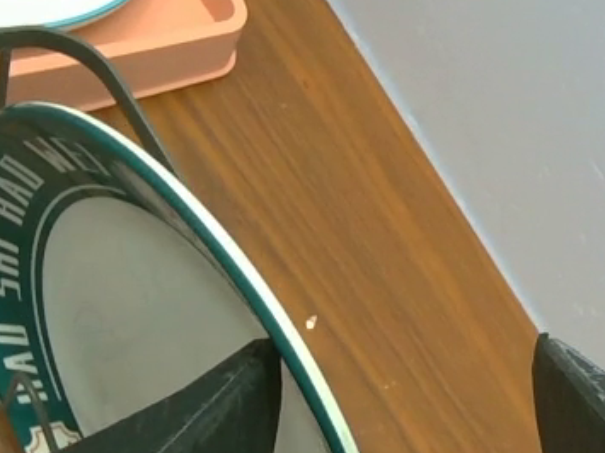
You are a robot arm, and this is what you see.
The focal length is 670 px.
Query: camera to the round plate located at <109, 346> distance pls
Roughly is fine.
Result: 0.22m.
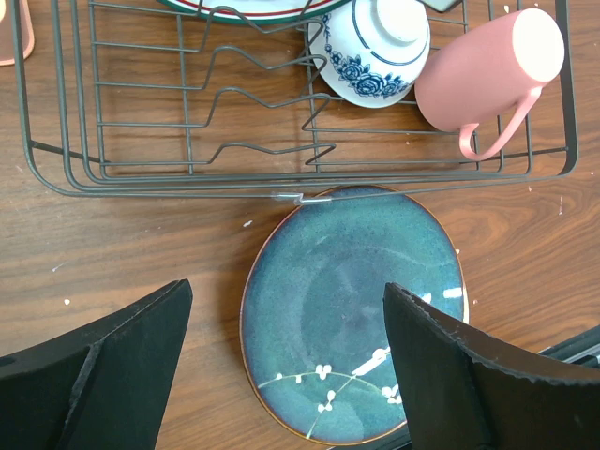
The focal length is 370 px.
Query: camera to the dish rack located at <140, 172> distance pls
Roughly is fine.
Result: 0.29m.
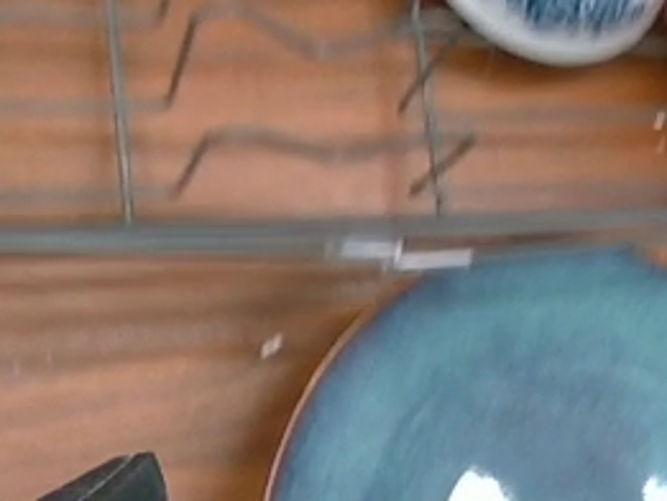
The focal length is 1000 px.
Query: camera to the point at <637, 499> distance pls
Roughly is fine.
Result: 0.35m.
